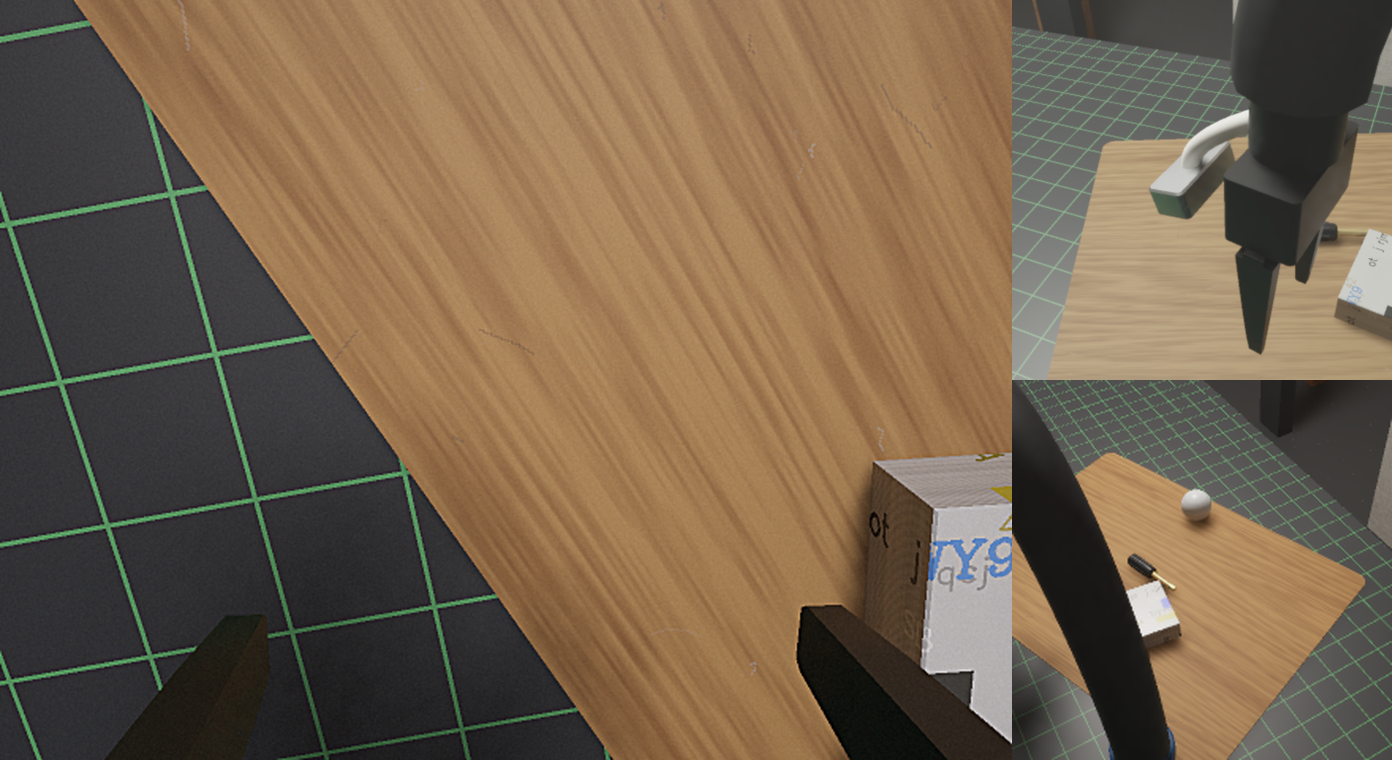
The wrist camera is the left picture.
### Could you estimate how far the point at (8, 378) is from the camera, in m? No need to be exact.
Around 0.23 meters.

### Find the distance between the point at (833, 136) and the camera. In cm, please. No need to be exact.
Around 22 centimeters.

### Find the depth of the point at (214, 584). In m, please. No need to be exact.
Around 0.25 meters.

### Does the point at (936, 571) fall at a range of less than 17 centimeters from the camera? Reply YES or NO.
NO.

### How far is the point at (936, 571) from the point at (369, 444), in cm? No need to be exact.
Around 15 centimeters.

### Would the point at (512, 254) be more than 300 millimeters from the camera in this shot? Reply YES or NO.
NO.

